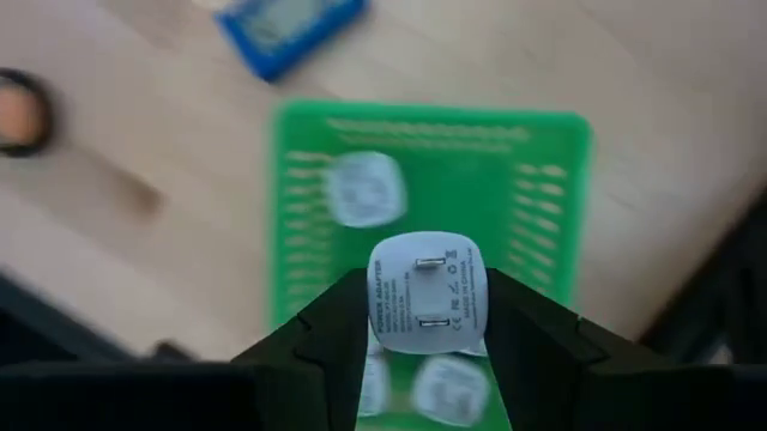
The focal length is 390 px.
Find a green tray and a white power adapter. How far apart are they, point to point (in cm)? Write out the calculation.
Green tray: pixel (494, 163), depth ≈ 19.2 cm
White power adapter: pixel (427, 275), depth ≈ 9.3 cm
Gap in the image plane ≈ 6.0 cm
Depth gap = 19.2 - 9.3 = 9.9 cm
Straight-line distance = √(gap in the image plane² + depth gap²) = √(6.0² + 9.9²) = 11.6 cm
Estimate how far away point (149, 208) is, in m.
0.210
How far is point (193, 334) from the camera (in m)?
0.219
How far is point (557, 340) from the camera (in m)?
0.065
